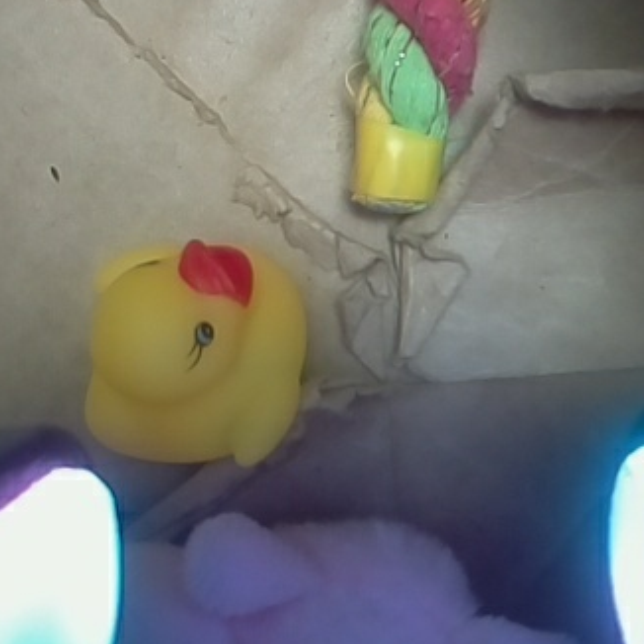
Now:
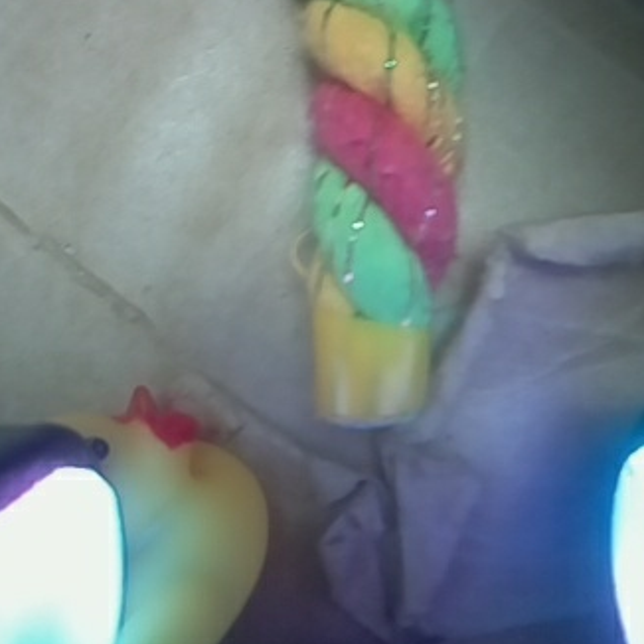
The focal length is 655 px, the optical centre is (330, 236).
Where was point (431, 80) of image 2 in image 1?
out of view
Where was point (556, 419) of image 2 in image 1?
[529, 232]
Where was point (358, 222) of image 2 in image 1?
[402, 53]
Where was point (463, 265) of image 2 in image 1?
[473, 107]
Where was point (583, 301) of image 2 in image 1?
[563, 141]
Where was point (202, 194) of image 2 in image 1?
[275, 27]
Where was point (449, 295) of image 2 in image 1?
[460, 129]
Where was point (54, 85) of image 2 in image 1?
out of view
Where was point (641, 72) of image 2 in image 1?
out of view
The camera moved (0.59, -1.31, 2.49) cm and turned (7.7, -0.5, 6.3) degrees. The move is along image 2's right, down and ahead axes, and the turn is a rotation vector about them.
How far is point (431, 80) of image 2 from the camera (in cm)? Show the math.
Match in image 1: out of view, so can't triangulate
Depth ≈ 7.3 cm
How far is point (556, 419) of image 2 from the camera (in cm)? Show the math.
Match in image 1: (529, 232)
Lens distortion: small
Corrected for the turn = (529, 232) rotated by (-7.7, 0.5, -6.3) degrees = (540, 298)
Shift in y = 298 - 419 = -121 px
Pixels from centre = 298 - 236 = 62 px
Depth = (focal length × move down - pixels from centre × move ahead) / shift = (655 × (-1.31) - 62 × 2.49) / (-121) = (-858.05 - 154.38) / (-121) = -1012.43 / (-121) = 8.4 cm
